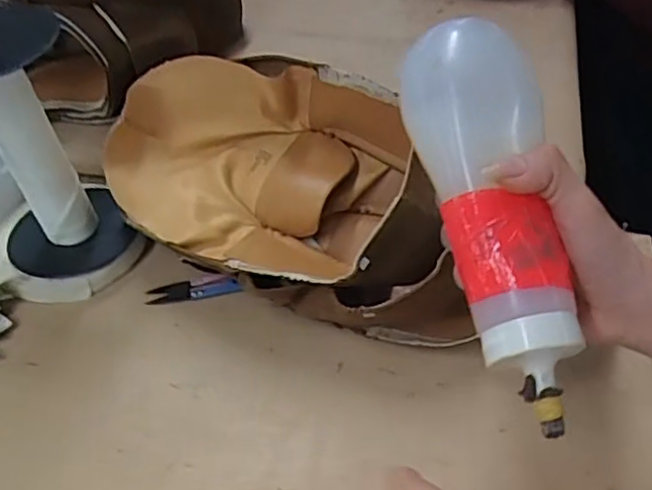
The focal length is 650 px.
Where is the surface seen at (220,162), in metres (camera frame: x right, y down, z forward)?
(-0.079, -0.063, 0.509)

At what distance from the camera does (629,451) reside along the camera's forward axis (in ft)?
1.23

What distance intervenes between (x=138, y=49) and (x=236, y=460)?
0.36 meters

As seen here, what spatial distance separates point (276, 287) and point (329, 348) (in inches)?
2.54

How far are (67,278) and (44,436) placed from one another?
12.5cm

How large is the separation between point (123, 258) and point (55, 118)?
0.18m

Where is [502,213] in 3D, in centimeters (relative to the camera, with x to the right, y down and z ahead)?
(8.0, -1.4, 28.6)

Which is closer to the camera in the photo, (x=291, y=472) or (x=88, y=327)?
(x=291, y=472)

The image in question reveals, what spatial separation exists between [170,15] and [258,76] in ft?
0.58

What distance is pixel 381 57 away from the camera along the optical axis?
70.3cm

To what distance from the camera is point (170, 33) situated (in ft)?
1.96

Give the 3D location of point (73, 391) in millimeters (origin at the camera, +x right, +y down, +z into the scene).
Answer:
(-168, 99, 454)

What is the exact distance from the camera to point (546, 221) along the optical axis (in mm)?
288

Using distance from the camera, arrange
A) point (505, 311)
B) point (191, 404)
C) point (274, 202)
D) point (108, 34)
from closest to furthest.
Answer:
point (505, 311) → point (191, 404) → point (274, 202) → point (108, 34)

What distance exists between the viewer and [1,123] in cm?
44.4

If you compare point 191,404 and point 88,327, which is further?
point 88,327

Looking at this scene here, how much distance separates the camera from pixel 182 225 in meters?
0.47

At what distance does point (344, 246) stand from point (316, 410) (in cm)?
12.4

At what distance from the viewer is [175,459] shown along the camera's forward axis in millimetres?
410

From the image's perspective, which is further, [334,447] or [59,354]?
[59,354]

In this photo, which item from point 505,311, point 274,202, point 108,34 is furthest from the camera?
point 108,34

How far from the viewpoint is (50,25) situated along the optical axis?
43.0 centimetres

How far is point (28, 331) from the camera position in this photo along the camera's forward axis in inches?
19.37
